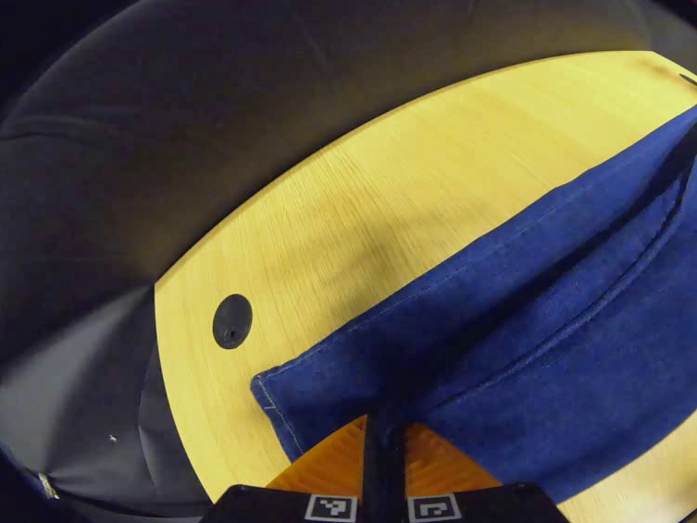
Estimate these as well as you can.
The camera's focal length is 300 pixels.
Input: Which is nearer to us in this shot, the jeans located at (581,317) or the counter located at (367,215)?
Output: the jeans
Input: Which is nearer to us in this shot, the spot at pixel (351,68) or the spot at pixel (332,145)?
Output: the spot at pixel (351,68)
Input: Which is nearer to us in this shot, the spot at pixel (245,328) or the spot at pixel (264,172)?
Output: the spot at pixel (245,328)
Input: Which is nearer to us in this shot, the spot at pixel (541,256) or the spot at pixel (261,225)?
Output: the spot at pixel (541,256)
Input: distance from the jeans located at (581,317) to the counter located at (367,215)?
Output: ~17.0 cm
